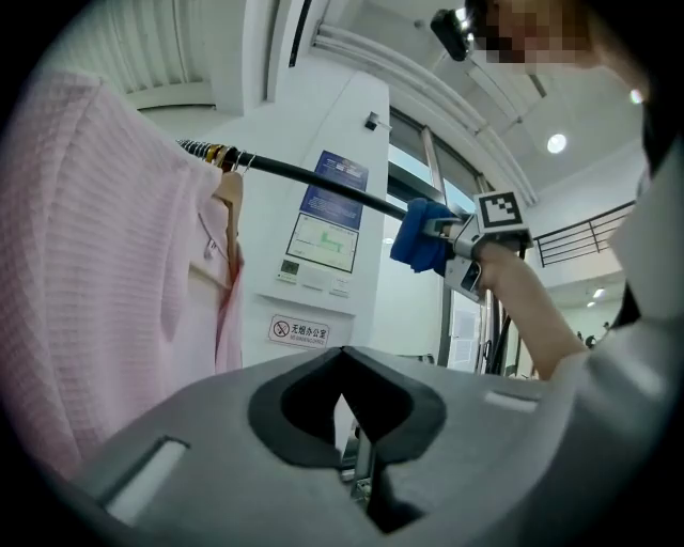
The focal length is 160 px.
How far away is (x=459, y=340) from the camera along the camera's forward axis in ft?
4.431

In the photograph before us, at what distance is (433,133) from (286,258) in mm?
3479

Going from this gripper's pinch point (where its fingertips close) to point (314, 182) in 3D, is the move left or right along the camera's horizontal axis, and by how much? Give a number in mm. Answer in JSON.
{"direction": "left", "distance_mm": 56}

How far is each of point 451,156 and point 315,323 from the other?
144.95 inches

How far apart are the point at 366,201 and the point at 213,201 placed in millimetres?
251

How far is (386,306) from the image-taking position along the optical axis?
1.077 metres

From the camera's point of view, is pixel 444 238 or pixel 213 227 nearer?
pixel 213 227

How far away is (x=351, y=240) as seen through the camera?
2.451ft

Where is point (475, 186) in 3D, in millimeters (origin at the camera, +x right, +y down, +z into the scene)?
(2660, -1695, 2442)

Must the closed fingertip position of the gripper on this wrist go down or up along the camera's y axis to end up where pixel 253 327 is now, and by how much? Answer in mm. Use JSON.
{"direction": "down", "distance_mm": 170}

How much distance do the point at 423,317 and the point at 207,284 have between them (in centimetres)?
136.7

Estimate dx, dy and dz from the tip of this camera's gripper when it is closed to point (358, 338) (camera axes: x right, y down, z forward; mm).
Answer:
(69, 246, 576)

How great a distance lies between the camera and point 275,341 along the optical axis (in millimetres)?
595

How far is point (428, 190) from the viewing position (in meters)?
1.465

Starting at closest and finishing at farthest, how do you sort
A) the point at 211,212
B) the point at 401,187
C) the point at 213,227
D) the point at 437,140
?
1. the point at 211,212
2. the point at 213,227
3. the point at 401,187
4. the point at 437,140

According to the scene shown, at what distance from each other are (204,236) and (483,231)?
360 mm

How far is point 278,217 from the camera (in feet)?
2.146

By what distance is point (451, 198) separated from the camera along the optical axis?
1.870 metres

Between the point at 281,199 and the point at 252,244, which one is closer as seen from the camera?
the point at 252,244

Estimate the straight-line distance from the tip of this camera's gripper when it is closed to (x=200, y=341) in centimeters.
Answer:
22.4

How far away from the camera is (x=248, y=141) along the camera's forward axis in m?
0.679

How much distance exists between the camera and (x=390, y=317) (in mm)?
1075

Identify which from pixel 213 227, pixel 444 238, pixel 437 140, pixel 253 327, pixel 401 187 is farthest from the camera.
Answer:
pixel 437 140

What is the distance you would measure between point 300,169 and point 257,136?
0.854 m

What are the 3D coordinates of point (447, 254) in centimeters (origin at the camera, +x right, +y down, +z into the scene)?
(18.5, -2.9, 25.1)

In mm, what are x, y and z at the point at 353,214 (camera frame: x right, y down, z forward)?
(59, -287, 779)

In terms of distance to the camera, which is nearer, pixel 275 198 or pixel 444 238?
pixel 444 238
